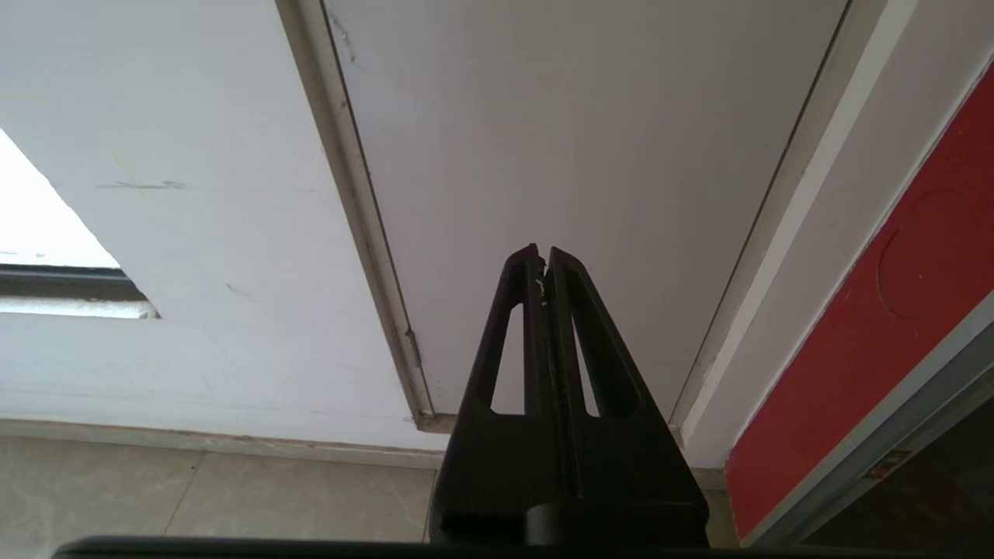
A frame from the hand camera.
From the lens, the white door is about 23.1 in away.
